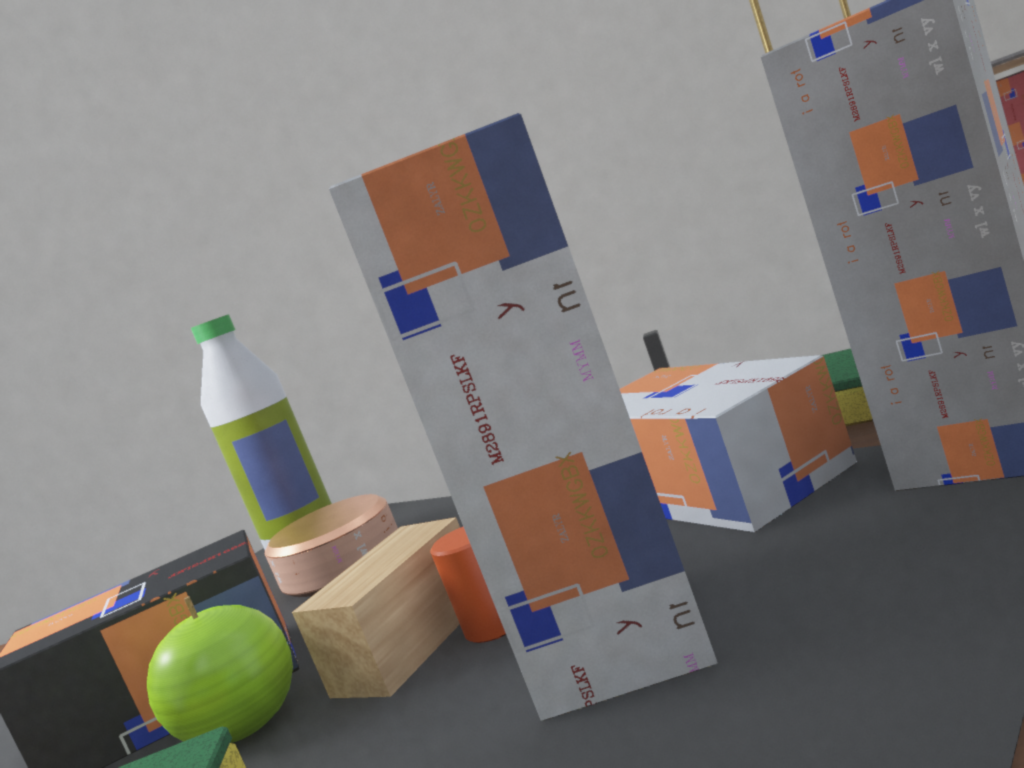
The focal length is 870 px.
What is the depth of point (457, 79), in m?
3.369
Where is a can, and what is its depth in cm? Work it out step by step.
Position in the image: (327, 543)
Edge pixels: (276, 578), (383, 498)
Apparent size = √((383 - 276)² + (578 - 498)²) = 134 px
True size ≈ 8.3 cm
Distance from the camera = focal length · true size / apparent size = 870 · 8.3 / 134 = 53.9 cm
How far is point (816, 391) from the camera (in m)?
0.425
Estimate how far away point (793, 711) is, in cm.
26.9
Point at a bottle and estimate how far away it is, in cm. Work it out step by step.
Position in the image: (256, 432)
Edge pixels: (217, 442), (292, 410)
Apparent size = √((292 - 217)² + (442 - 410)²) = 82 px
True size ≈ 6.0 cm
Distance from the camera = focal length · true size / apparent size = 870 · 6.0 / 82 = 63.7 cm
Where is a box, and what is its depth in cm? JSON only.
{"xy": [739, 438], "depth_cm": 39.9}
